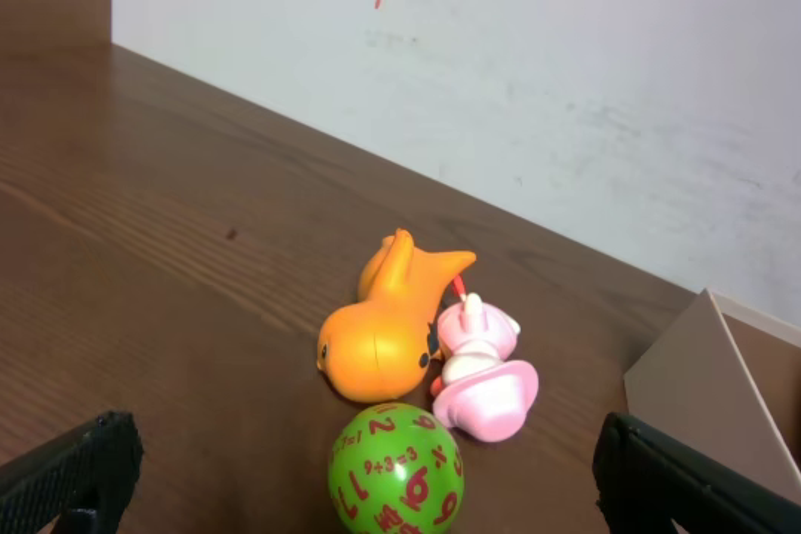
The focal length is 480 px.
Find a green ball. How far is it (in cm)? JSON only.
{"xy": [396, 481], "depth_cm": 21.0}
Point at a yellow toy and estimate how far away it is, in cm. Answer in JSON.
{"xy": [374, 356], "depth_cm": 27.3}
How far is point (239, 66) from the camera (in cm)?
62.6
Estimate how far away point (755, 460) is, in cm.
23.2
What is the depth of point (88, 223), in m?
0.366
